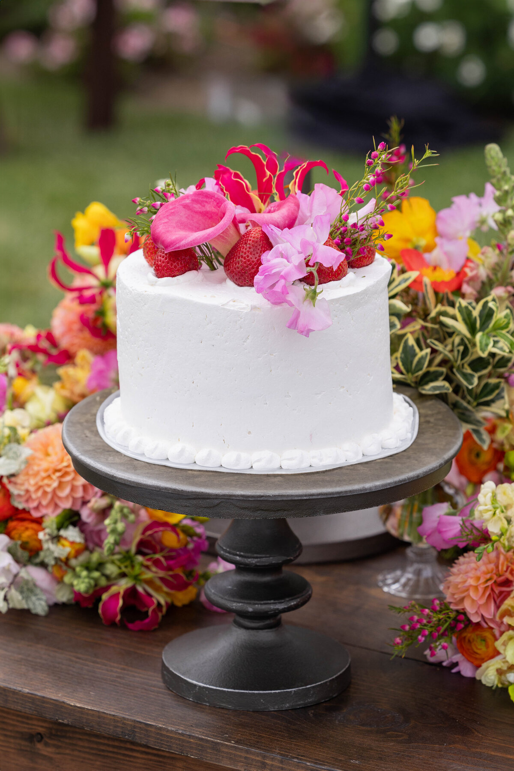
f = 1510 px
Before I do anything, I need to know how wide the cake stand at (x=260, y=555) is. Tell me briefly.
Probably around 26.7 centimetres.
In the real world, how long is the white cake at (x=252, y=374)? Tell me briefly.
close to 19.3 centimetres
How far does the fresh strawberry at (x=246, y=257) extend at its longest? Tell me briefly.
My estimate is 4.0 centimetres.
